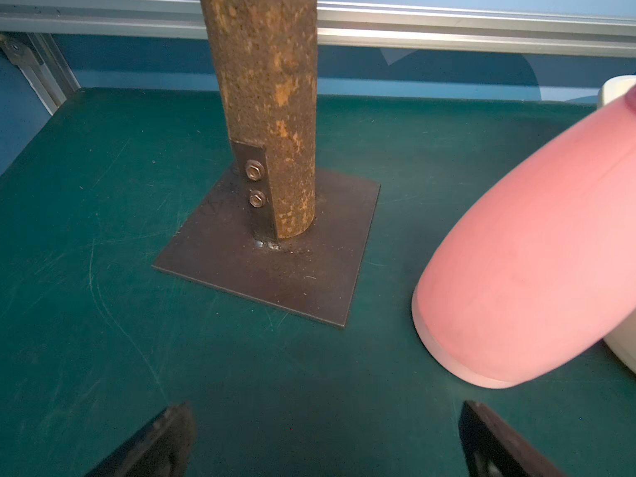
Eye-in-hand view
claw tip to the dark base plate located at 300,277 distance: 10 centimetres
claw tip to the pink spray bottle distance: 10 centimetres
